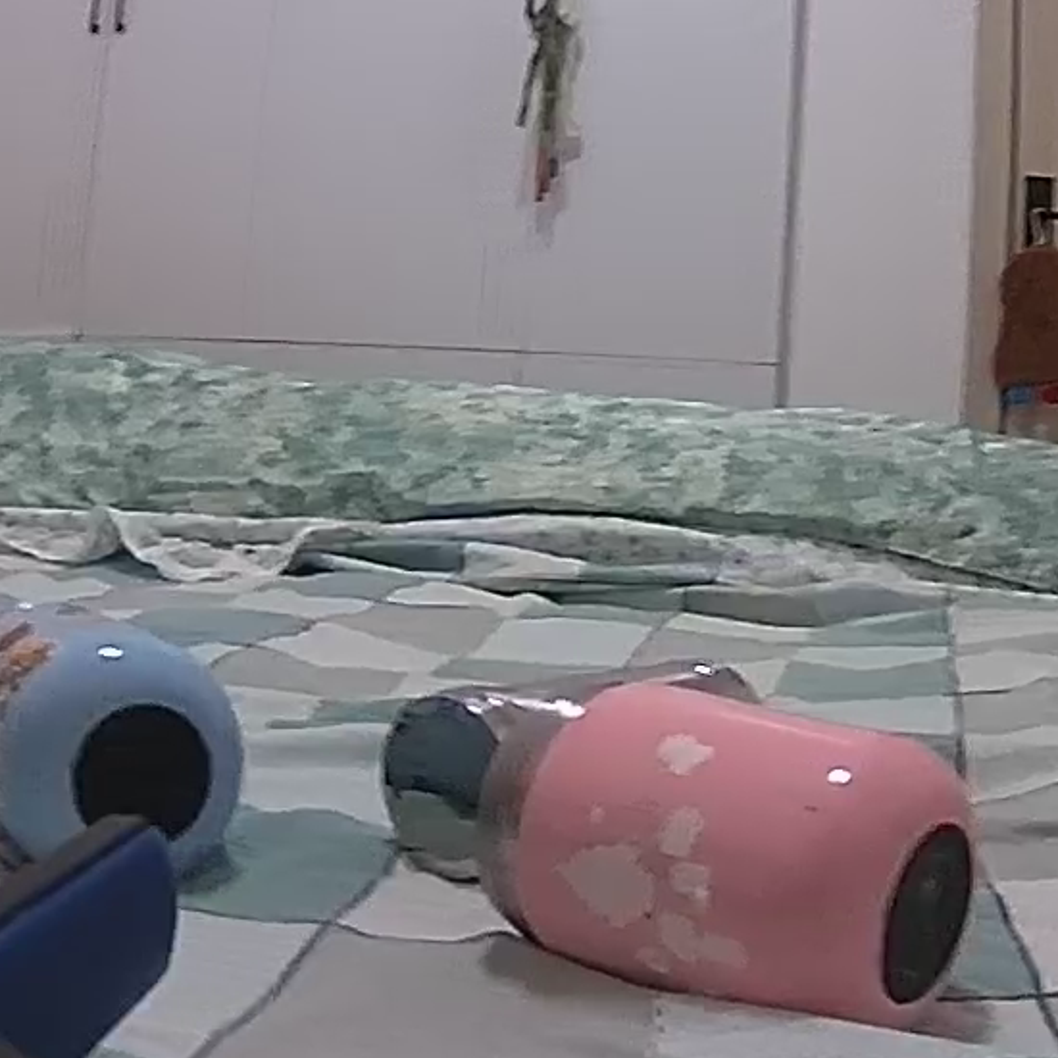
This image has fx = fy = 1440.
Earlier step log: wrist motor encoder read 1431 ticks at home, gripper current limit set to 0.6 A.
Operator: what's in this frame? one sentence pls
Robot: Rounded bottle- or cup-like items lie on their sides on a checked cloth, with a rumpled green patterned fabric and pale cabinet doors behind.
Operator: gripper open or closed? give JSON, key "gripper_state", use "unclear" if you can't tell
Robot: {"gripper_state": "unclear"}
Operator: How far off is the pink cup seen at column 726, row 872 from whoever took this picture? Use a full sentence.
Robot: Looking through the camera, the pink cup seen at column 726, row 872 is about 12.7 in away.
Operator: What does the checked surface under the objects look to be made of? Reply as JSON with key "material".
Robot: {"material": "fabric"}
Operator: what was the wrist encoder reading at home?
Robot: 1431 ticks
